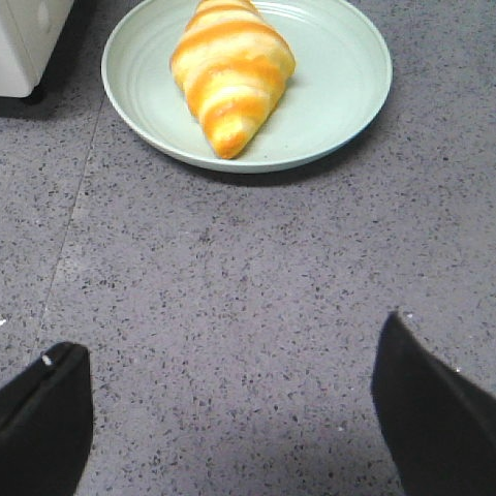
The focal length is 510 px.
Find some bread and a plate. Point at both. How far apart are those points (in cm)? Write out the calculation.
Bread: pixel (233, 64), depth ≈ 32.1 cm
Plate: pixel (338, 88), depth ≈ 36.3 cm
Gap across the image ≈ 7.6 cm
Depth gap = 36.3 - 32.1 = 4.2 cm
Straight-line distance = sqrt(gap across the image^2 + depth gap^2) = sqrt(7.6^2 + 4.2^2) = 8.7 cm
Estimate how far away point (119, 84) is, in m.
0.353
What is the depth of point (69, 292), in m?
0.285
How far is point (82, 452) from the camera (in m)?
0.110
